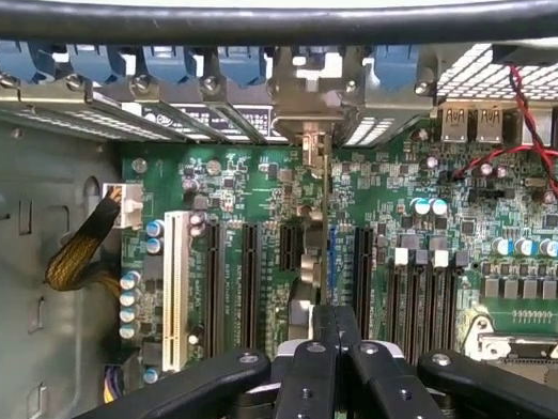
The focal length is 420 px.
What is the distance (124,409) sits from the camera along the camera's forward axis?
86 mm

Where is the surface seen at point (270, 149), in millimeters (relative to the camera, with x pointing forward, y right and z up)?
(234, -4, 34)

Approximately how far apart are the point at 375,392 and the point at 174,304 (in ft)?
0.530

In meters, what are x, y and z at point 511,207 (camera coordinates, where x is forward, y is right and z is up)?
(0.223, 0.127, 0.001)

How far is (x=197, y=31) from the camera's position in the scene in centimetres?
8.2

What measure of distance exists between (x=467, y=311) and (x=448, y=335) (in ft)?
0.055

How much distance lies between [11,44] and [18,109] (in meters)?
0.031

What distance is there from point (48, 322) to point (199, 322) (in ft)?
0.248

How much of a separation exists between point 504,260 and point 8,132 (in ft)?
0.792

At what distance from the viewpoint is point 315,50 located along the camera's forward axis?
4.55 inches

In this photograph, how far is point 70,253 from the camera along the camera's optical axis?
0.174 m

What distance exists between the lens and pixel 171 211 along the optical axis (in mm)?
240

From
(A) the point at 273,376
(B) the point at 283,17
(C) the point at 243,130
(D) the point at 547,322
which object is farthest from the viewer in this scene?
(D) the point at 547,322

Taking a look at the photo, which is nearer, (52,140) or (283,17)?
(283,17)

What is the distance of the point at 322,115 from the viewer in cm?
12.9

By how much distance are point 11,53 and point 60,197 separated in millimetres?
99

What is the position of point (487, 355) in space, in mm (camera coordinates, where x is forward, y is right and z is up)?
(222, 114, -80)

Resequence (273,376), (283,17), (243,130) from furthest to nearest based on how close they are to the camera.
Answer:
(243,130), (273,376), (283,17)

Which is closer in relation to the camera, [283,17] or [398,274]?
[283,17]

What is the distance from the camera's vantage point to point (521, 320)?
22.4cm

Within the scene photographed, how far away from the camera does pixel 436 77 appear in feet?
0.392

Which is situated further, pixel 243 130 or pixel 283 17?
pixel 243 130

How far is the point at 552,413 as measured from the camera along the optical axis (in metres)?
0.079
